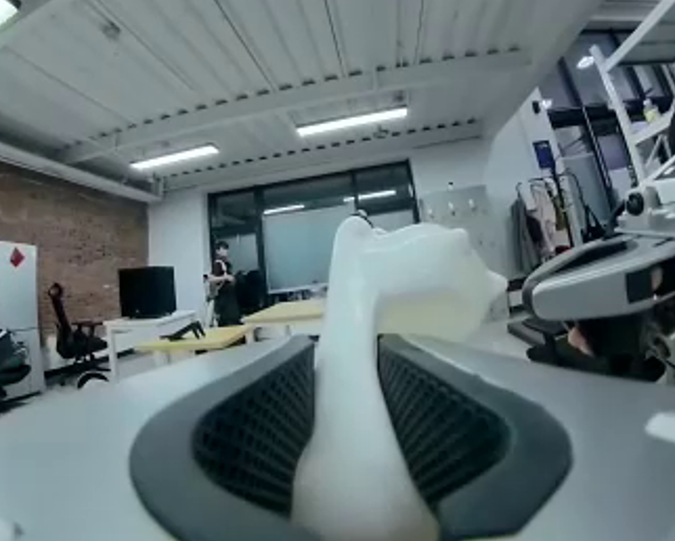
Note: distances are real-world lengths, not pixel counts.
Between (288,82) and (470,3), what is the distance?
74.86 inches

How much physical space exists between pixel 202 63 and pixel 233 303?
10.091 ft

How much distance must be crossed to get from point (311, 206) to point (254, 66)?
111.24 inches

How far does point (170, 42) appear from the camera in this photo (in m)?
1.94

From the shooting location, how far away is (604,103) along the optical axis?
4377 mm

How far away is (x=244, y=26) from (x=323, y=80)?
1081mm

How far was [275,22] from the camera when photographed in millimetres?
1904

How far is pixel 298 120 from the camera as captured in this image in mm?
3740

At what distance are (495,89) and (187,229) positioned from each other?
17.300 feet

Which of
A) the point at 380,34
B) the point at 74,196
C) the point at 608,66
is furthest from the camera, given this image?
the point at 74,196

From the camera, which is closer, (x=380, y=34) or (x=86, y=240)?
(x=380, y=34)

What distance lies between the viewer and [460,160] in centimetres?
461.5

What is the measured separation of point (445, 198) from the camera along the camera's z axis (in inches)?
162.87

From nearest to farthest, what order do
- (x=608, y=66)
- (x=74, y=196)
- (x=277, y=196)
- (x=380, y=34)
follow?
(x=608, y=66) < (x=380, y=34) < (x=74, y=196) < (x=277, y=196)

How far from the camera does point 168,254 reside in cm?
525.2

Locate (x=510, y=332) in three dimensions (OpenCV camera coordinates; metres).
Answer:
(2.016, 0.806, 3.553)

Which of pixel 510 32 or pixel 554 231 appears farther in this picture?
pixel 554 231

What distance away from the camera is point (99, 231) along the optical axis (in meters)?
4.24

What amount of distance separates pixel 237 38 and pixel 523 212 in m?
4.35

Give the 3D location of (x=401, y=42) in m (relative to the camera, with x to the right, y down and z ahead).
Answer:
(0.579, -2.010, 2.309)

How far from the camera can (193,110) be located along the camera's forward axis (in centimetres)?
302.4

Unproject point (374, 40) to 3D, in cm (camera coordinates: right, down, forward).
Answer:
(31.7, -197.2, 225.3)
